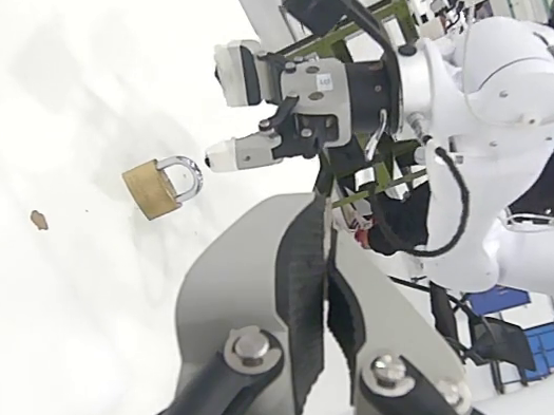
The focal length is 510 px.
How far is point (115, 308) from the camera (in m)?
0.362
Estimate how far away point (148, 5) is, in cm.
52.6
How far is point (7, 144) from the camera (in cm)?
31.9
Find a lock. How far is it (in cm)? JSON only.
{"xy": [159, 186], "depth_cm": 40.8}
